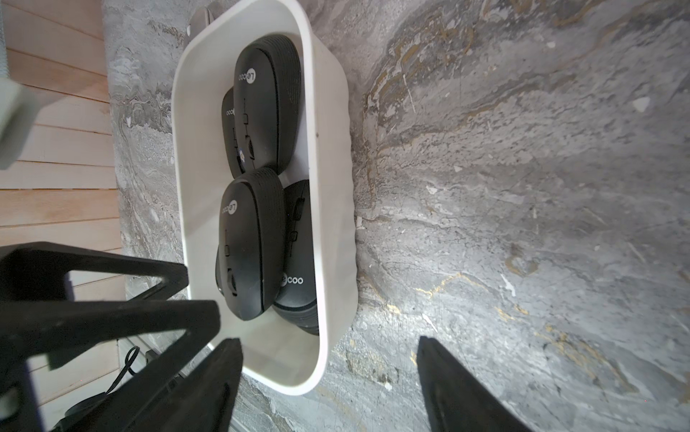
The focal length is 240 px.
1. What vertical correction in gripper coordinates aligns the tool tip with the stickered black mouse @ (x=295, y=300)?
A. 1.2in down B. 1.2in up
A
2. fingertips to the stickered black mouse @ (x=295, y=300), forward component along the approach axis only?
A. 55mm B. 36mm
A
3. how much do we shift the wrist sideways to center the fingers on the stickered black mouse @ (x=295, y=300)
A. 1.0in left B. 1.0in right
A
